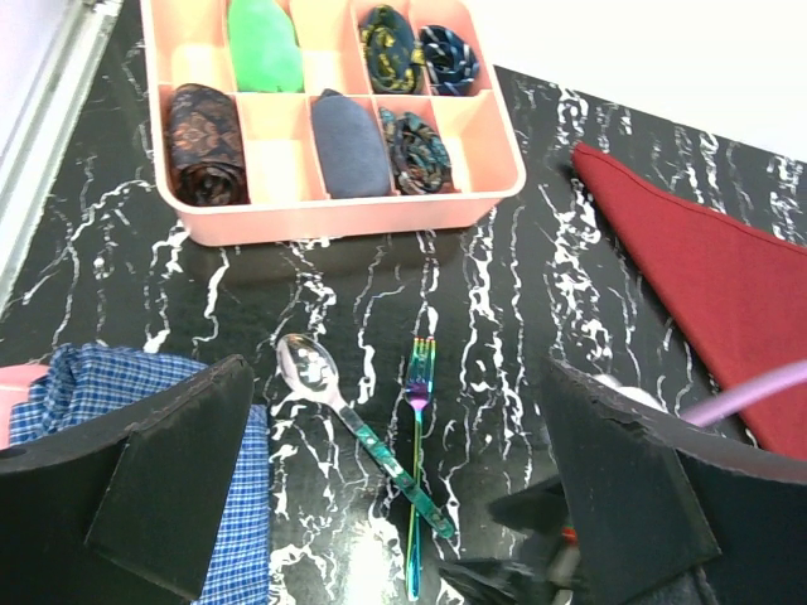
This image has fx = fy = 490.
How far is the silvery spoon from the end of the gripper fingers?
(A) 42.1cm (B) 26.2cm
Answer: B
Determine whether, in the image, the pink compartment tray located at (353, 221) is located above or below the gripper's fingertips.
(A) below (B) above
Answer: B
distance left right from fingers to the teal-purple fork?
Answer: Right: 1.5cm.
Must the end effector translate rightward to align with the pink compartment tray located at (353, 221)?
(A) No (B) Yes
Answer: A
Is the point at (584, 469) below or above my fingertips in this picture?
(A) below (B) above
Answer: A
